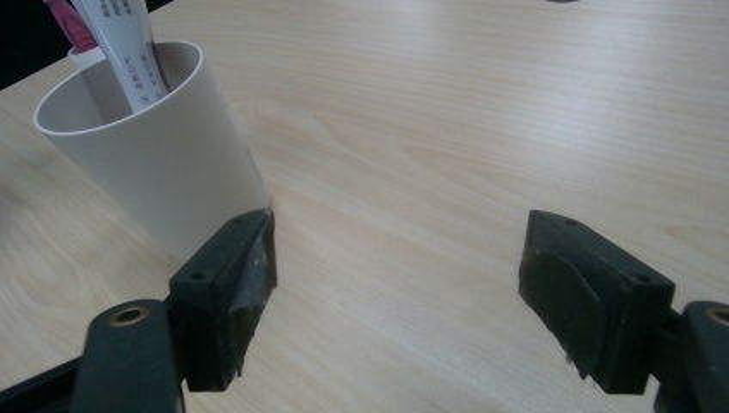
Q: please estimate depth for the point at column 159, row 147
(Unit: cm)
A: Approx. 16.1 cm
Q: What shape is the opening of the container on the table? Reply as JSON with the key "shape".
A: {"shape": "round"}
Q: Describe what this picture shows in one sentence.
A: An open two-fingered black gripper is over a light wood-grain table, with a pale cup holding a white tube with printing on it at the left and something pink behind it.
